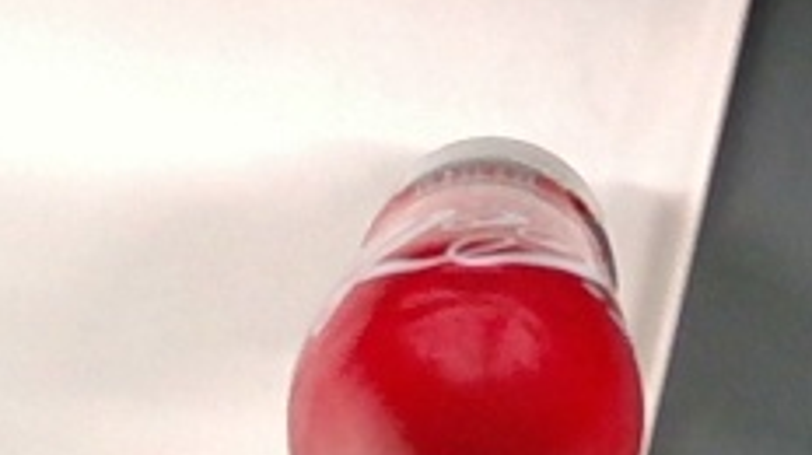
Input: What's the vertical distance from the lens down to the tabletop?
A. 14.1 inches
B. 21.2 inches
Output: A.
